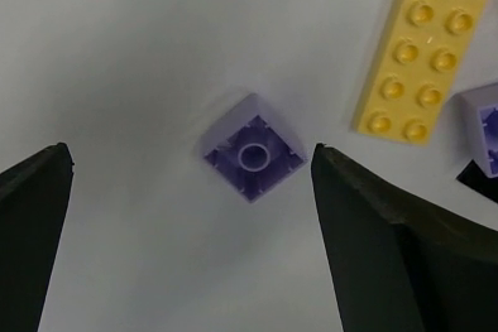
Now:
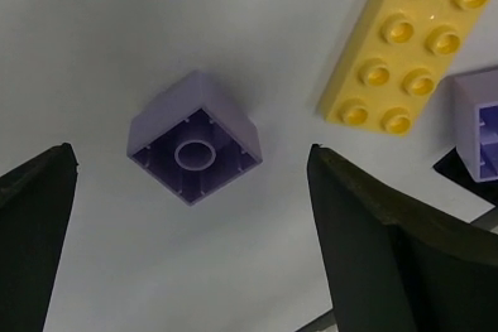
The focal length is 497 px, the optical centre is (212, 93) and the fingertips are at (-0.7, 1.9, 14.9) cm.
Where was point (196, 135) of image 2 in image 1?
[254, 139]
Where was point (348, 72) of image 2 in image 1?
[371, 90]
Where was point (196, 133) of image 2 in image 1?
[254, 137]
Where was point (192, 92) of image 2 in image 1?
[250, 104]
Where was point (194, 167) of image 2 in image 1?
[253, 168]
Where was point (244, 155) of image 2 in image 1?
[293, 156]
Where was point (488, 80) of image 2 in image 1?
[487, 92]
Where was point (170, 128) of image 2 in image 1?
[234, 132]
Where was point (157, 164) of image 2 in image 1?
[224, 164]
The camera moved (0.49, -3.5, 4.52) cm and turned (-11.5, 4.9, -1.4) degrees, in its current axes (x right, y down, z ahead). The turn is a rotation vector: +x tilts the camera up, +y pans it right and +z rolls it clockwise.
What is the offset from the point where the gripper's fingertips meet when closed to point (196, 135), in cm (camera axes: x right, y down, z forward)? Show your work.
Match in image 1: (254, 139)
Lens distortion: small
Corrected for the turn = (254, 139) rotated by (11.5, -4.9, 1.4) degrees = (211, 39)
Parallax in y = 39 - 135 = -96 px
Pixels from centre = 39 - 93 = -54 px
Depth = (focal length × move down - pixels from centre × move ahead) / parallax = (497 × (-3.5) - (-54) × 4.52) / (-96) = (-1739.5 - (-244.08)) / (-96) = -1495.42 / (-96) = 15.6 cm
Right of the camera = (x - centre x) × depth / focal length = (196 - 212) × 15.6 / 497 = -0.5 cm
Down from the camera = (y - centre y) × depth / focal length = (135 - 93) × 15.6 / 497 = 1.3 cm
From the fingertips = (right, down, depth) - fingertips = (-0.5, 1.3, 15.6) - (-0.7, 1.9, 14.9) = (0.2, -0.6, 0.7) cm
Between the fingers? maybe
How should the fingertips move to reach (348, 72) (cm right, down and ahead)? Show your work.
Match in image 1: (371, 90)
Lens distortion: small
Corrected for the turn = (371, 90) rotated by (11.5, -4.9, 1.4) degrees = (329, -7)
Parallax in y = -7 - 72 = -79 px
Pixels from centre = -7 - 93 = -100 px
Depth = (focal length × move down - pixels from centre × move ahead) / parallax = (497 × (-3.5) - (-100) × 4.52) / (-79) = (-1739.5 - (-452)) / (-79) = -1287.5 / (-79) = 16.3 cm
Right of the camera = (x - centre x) × depth / focal length = (348 - 212) × 16.3 / 497 = 4.5 cm
Down from the camera = (y - centre y) × depth / focal length = (72 - 93) × 16.3 / 497 = -0.7 cm
From the fingertips = (right, down, depth) - fingertips = (4.5, -0.7, 16.3) - (-0.7, 1.9, 14.9) = (5.2, -2.6, 1.4) cm
Between the fingers? no
